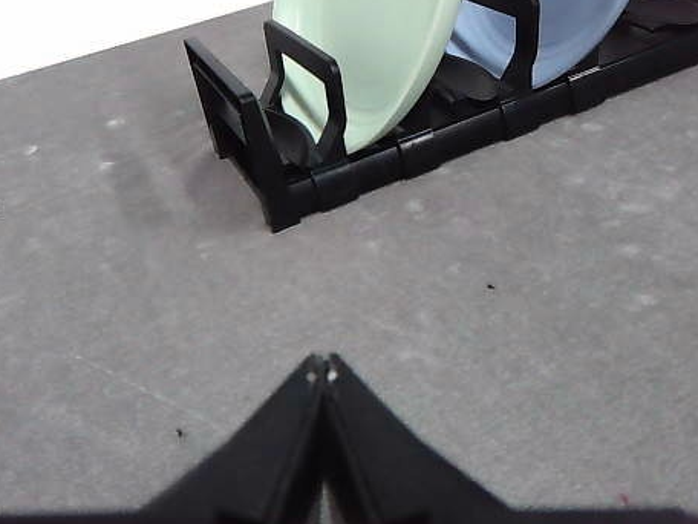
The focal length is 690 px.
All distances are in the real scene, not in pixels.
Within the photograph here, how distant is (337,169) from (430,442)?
17.6 centimetres

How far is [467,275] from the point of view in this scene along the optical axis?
1.053ft

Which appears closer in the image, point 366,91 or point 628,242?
point 628,242

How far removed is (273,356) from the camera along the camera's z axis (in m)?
0.30

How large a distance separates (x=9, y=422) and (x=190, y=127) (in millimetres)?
270

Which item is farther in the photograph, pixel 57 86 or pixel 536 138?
pixel 57 86

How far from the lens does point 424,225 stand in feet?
1.17

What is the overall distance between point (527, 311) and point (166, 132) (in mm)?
313

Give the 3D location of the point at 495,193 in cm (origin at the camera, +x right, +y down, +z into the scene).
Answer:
(7.8, -3.6, 37.1)

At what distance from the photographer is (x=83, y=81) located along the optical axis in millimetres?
612

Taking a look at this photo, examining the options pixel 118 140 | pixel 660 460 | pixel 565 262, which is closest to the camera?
pixel 660 460

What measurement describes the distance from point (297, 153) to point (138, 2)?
0.39m

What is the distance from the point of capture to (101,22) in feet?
2.21

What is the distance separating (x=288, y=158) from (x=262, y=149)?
1.78 inches

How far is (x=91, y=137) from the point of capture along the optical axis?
0.51m

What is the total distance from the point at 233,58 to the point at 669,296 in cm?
43.3

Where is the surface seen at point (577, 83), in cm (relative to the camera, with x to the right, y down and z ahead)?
(13.7, -10.7, 41.9)

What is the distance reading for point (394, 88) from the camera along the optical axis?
37.1 centimetres

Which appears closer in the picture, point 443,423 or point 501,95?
point 443,423

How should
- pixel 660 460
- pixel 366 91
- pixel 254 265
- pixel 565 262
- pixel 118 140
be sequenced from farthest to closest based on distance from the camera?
pixel 118 140
pixel 366 91
pixel 254 265
pixel 565 262
pixel 660 460

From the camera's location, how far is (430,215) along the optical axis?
365 millimetres

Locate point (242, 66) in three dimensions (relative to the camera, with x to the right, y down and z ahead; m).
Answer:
(-0.091, -0.167, 0.584)

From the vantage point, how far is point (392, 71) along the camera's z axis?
0.38m
